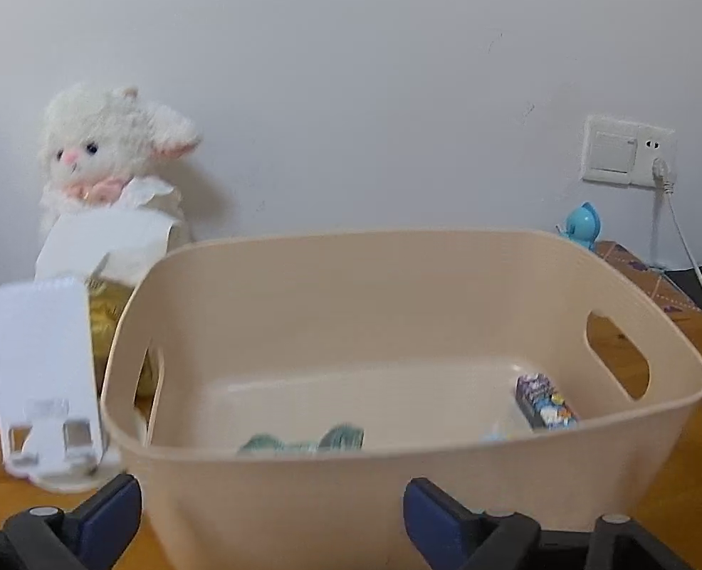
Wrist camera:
### Which is farther out, the surface at <33, 324> or the surface at <234, 522>?
surface at <33, 324>

### Range to the surface at <164, 95>? (in cm)
52.0

### Please tell me the depth of the surface at <636, 118> as seen from the camera. (in cm)
64.0

### which is deeper the surface at <640, 100> or the surface at <676, 469>
surface at <640, 100>

